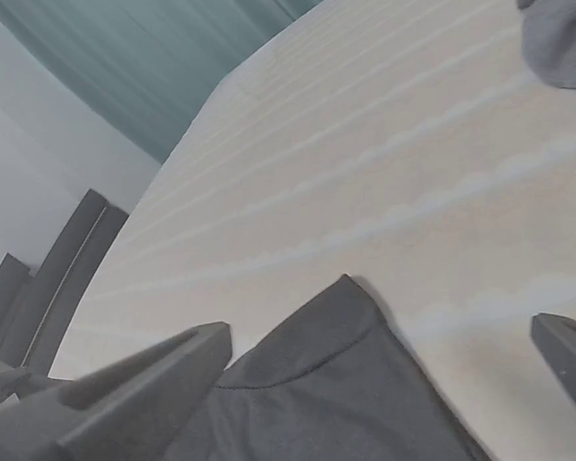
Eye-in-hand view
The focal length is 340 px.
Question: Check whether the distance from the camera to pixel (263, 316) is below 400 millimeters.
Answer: Yes.

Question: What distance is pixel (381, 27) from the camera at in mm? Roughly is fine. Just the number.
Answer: 440

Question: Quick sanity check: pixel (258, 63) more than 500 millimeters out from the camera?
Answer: Yes.

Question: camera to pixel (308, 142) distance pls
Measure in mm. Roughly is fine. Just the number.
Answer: 393

